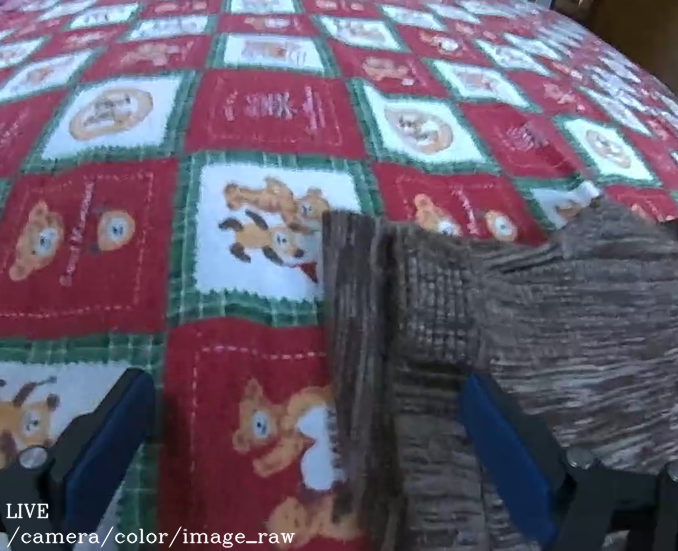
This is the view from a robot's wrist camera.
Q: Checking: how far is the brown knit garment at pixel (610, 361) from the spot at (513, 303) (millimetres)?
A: 55 mm
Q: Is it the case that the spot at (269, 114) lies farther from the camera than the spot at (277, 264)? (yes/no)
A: Yes
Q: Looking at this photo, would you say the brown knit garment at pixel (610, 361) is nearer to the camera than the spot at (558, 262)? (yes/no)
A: Yes
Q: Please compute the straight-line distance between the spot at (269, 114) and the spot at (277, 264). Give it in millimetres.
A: 109 mm
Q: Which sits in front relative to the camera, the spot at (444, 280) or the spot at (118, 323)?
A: The spot at (118, 323)
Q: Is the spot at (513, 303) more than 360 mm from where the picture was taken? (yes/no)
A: No
